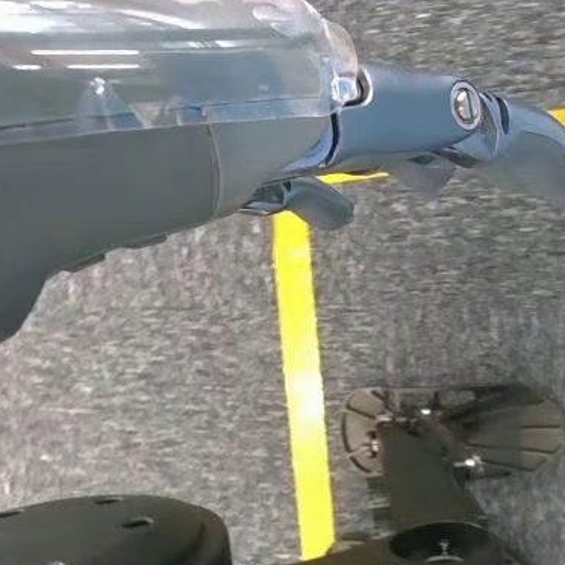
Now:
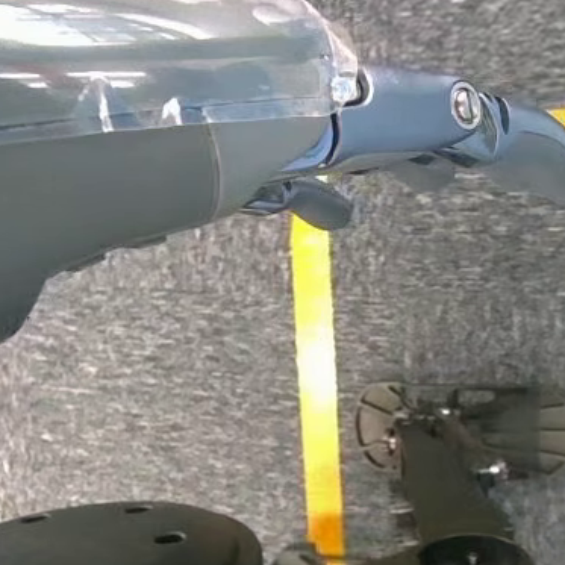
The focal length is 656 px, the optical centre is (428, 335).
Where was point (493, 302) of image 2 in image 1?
[470, 303]
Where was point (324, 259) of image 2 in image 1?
[306, 271]
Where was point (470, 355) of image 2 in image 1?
[451, 357]
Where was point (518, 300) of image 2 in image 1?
[495, 301]
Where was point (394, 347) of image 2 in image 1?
[376, 353]
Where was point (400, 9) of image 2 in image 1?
[369, 27]
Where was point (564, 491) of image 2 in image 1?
[549, 489]
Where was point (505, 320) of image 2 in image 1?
[483, 321]
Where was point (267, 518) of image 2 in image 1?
[261, 529]
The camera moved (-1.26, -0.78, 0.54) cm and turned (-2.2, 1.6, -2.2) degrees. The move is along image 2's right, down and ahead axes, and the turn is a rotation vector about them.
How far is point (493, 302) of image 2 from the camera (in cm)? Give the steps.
In image 1: (470, 303)
Lens distortion: small
With the camera's turn undone = (470, 303) rotated by (2.2, -1.6, 2.2) degrees = (453, 279)
Parallax in x = 453 - 493 = -40 px
Pixels from centre = 453 - 428 = 25 px
Depth = (focal length × move right - pixels from centre × move ahead) / parallax = (656 × (-1.26) - 25 × 0.54) / (-40) = (-826.56 - 13.5) / (-40) = -840.06 / (-40) = 21.0 cm
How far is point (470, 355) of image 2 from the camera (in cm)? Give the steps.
In image 1: (451, 357)
Lens distortion: small
With the camera's turn undone = (451, 357) rotated by (2.2, -1.6, 2.2) degrees = (432, 332)
Parallax in x = 432 - 470 = -38 px
Pixels from centre = 432 - 428 = 4 px
Depth = (focal length × move right - pixels from centre × move ahead) / parallax = (656 × (-1.26) - 4 × 0.54) / (-38) = (-826.56 - 2.16) / (-38) = -828.72 / (-38) = 21.8 cm
